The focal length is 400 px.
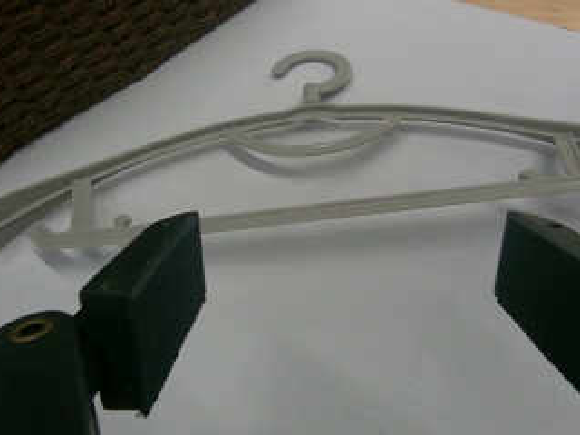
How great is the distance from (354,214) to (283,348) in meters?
0.078

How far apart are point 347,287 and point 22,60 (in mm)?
265

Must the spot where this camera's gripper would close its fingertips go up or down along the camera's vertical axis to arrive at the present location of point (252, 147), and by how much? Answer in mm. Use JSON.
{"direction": "up", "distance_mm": 53}

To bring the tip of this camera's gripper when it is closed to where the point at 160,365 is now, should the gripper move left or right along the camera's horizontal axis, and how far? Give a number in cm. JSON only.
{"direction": "left", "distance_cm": 4.0}

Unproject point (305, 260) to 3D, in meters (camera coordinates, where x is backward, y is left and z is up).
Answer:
(-0.226, -0.009, -0.024)

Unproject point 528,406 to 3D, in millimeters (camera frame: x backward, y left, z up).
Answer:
(-171, -108, -86)

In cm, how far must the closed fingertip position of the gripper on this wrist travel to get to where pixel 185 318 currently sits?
4.8

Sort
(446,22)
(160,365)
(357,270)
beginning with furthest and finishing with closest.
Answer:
(446,22) → (357,270) → (160,365)

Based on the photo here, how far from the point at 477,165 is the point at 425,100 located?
70 mm

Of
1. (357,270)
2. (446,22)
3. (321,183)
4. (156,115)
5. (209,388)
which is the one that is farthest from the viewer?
(446,22)

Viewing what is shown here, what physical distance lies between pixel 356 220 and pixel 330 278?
1.61 inches

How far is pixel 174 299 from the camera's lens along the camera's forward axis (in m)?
0.083

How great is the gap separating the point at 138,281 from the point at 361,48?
0.318 metres

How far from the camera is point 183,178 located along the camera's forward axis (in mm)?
272

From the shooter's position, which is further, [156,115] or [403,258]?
[156,115]

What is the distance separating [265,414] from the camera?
0.184m

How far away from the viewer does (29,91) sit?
29.0 cm

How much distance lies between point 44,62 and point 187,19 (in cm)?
12.2

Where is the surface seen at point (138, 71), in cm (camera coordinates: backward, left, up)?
(-33.9, 12.7, 12.3)

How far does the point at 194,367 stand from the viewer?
0.658ft

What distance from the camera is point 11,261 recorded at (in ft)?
0.825

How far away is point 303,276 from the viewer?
0.723 ft

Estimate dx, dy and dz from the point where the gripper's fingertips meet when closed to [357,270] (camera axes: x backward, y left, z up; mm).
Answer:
(-106, -23, -23)

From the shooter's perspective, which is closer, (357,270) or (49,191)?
(357,270)

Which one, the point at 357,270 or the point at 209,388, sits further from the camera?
the point at 357,270

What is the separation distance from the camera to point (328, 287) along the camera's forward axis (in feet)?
0.706

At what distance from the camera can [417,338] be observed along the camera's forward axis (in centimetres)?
19.4
